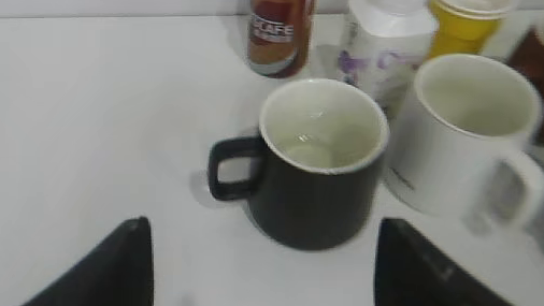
measured fingertip distance to the black cup: 28.0 centimetres.
